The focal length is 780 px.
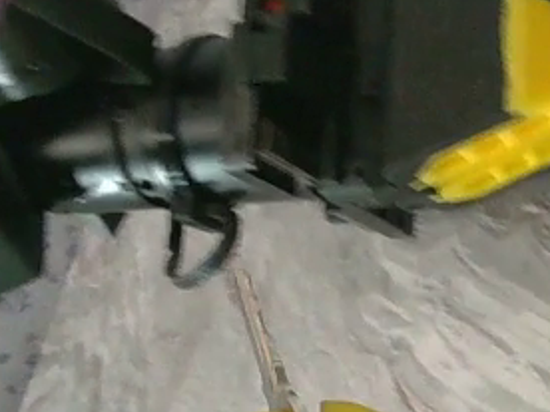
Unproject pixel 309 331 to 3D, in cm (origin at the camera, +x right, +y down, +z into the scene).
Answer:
(1.7, 5.9, 37.0)

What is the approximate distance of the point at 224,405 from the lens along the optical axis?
41.6 centimetres

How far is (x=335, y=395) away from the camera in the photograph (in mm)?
339

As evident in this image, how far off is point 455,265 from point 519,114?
4.64 inches

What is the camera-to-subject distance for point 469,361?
27.9cm

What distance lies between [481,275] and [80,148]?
15.0cm

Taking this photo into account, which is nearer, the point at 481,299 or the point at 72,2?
the point at 72,2

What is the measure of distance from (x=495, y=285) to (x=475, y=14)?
0.12 meters

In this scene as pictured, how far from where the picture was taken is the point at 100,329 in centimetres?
61.6

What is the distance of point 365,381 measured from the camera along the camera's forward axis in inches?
12.79

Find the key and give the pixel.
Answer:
(262,347)

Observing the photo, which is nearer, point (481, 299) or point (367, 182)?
point (367, 182)

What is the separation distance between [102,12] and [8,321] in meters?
0.61

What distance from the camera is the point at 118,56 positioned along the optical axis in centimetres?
24.2

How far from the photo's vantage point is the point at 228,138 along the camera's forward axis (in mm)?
202

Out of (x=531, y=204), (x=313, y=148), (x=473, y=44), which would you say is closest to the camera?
(x=473, y=44)

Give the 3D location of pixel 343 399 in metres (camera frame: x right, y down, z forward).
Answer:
(0.029, 0.081, 0.334)

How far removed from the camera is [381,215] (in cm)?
24.8
